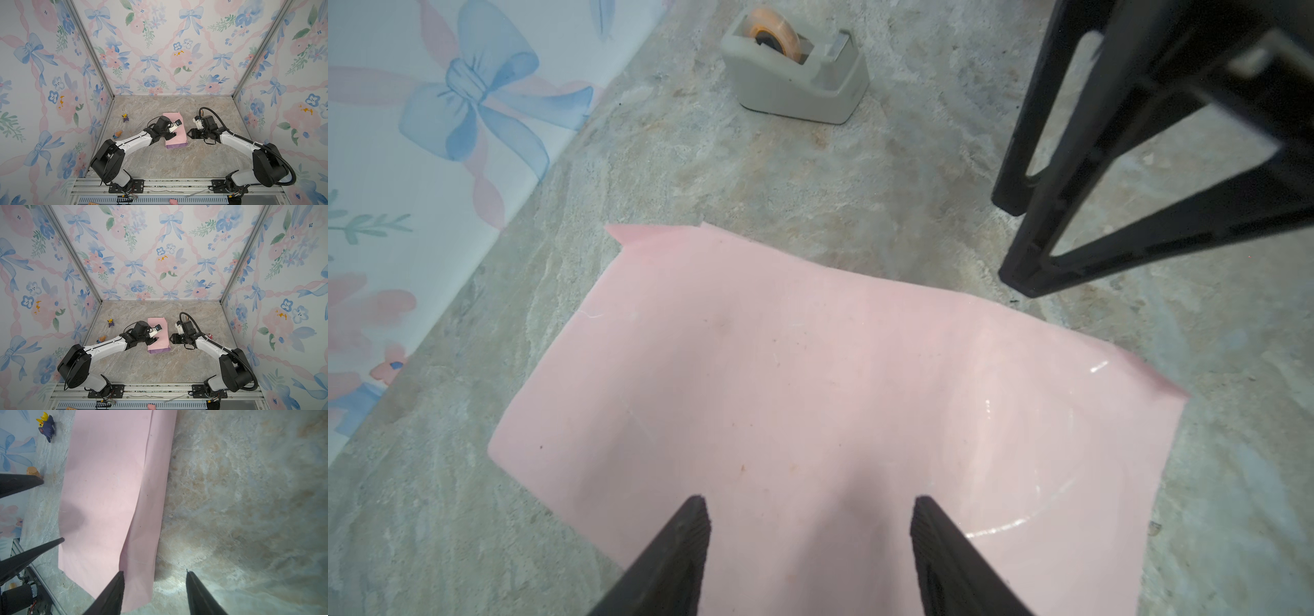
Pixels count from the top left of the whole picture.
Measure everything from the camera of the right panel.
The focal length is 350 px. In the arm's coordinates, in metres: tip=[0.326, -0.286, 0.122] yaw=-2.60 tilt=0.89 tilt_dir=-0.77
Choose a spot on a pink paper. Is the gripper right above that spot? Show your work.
Pink paper: pixel (808, 383)
Spot straight below the gripper: (849, 499)
Error right in the picture ≈ -0.018 m
Error up in the picture ≈ 0.044 m
Picture right, in the arm's axes = (cos(yaw), sin(yaw)) = (cos(-2.60), sin(-2.60)) = (-0.857, -0.516)
Picture up, in the arm's axes = (-sin(yaw), cos(yaw)) = (0.516, -0.857)
Move = error right × picture right + error up × picture up = -0.018 × (-0.857, -0.516) + 0.044 × (0.516, -0.857) = (0.038, -0.028) m
Target = tip + move = (0.326, -0.286) + (0.038, -0.028) = (0.364, -0.314) m
Length of the move = √(0.038² + (-0.028)²) = 0.047 m
Lined up (within 0.02 m)? 0.047 ≥ 0.02, so no
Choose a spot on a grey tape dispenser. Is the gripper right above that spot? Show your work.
Grey tape dispenser: pixel (797, 68)
Spot straight below the gripper: (849, 499)
Error right in the picture ≈ -0.032 m
Error up in the picture ≈ 0.283 m
Picture right, in the arm's axes = (cos(yaw), sin(yaw)) = (cos(-2.60), sin(-2.60)) = (-0.857, -0.516)
Picture up, in the arm's axes = (-sin(yaw), cos(yaw)) = (0.516, -0.857)
Move = error right × picture right + error up × picture up = -0.032 × (-0.857, -0.516) + 0.283 × (0.516, -0.857) = (0.173, -0.226) m
Target = tip + move = (0.326, -0.286) + (0.173, -0.226) = (0.499, -0.512) m
Length of the move = √(0.173² + (-0.226)²) = 0.285 m
Lined up (within 0.02 m)? 0.285 ≥ 0.02, so no
